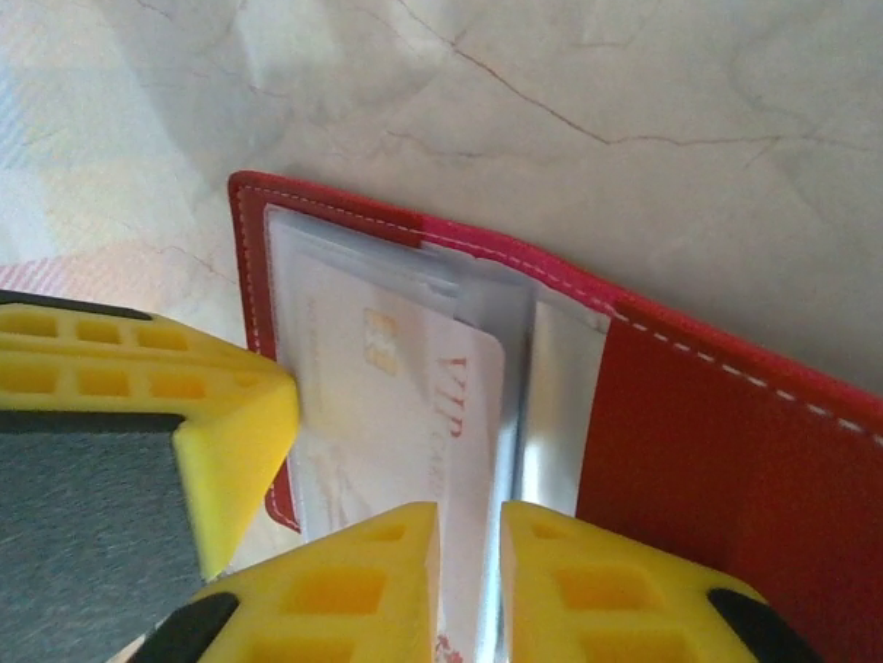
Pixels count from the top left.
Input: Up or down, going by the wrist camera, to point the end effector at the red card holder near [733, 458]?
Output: Up
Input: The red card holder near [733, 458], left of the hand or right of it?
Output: Right
